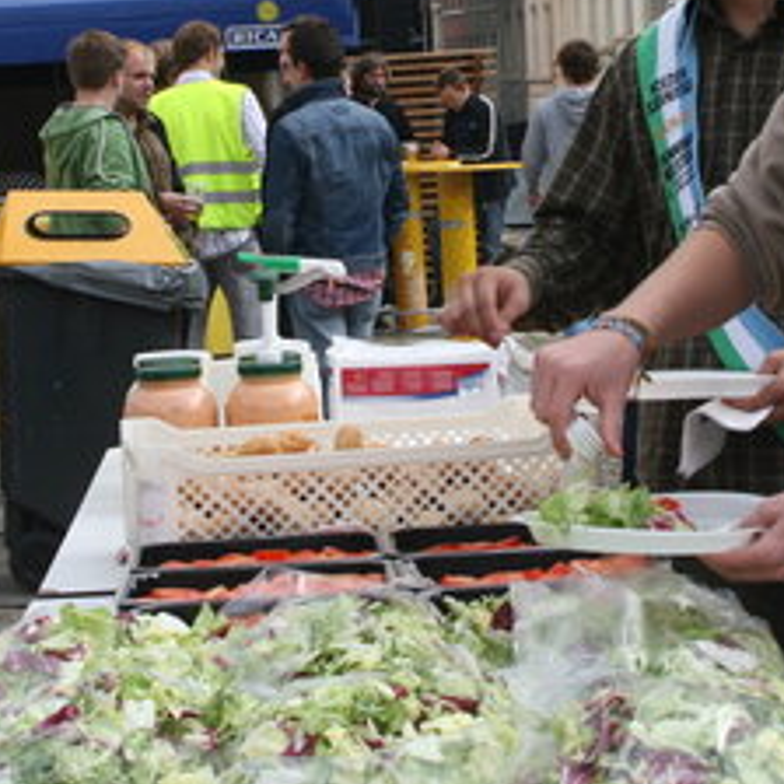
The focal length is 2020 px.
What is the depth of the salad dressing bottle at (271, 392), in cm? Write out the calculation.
Opposite edges: (224, 402), (320, 402)
Physical span ~ 16.6 cm
Apparent span = 320 - 224 = 96 px
Distance = focal length * physical span / apparent span = 2020 * 16.6 / 96 = 349.3 cm
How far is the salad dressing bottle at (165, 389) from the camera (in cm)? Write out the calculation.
Opposite edges: (123, 405), (218, 404)
Physical span ~ 16.2 cm
Apparent span = sqrt((218 - 123)**2 + (405 - 404)**2) = 95 px
Distance = focal length * physical span / apparent span = 2020 * 16.2 / 95 = 344.5 cm
